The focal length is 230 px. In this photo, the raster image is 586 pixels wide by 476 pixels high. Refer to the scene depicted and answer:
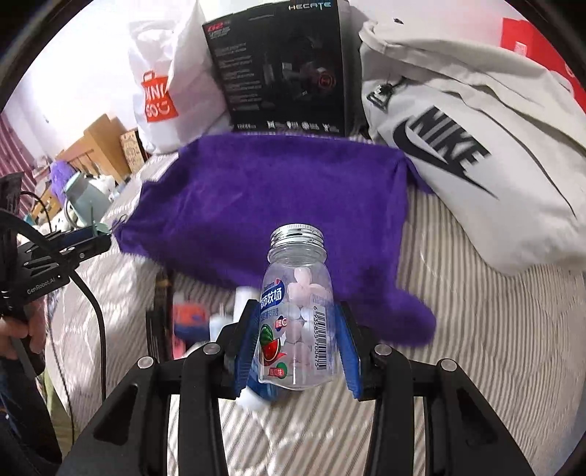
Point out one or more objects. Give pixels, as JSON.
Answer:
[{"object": "clear candy bottle", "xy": [299, 311]}]

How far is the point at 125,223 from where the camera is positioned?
0.24 m

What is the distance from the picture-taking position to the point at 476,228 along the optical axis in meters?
0.18

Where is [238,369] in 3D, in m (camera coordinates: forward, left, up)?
(0.067, 0.020, -0.041)

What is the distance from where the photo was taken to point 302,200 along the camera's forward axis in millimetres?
256

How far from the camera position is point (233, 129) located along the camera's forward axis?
1.243 ft

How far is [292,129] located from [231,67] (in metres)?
0.15

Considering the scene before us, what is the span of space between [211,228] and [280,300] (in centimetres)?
19.0

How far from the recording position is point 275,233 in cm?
12.1

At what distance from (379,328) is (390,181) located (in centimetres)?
16.6

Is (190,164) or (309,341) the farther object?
(190,164)

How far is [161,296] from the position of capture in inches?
8.23

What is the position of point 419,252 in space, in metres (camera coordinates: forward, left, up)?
(0.205, -0.124, -0.003)

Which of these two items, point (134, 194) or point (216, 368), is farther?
point (134, 194)

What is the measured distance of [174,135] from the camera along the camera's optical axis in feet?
1.11

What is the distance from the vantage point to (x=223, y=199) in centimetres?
27.8

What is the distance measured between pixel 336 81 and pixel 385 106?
8.1cm

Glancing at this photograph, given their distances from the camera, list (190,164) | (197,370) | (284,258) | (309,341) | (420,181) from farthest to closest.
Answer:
(190,164), (420,181), (284,258), (309,341), (197,370)
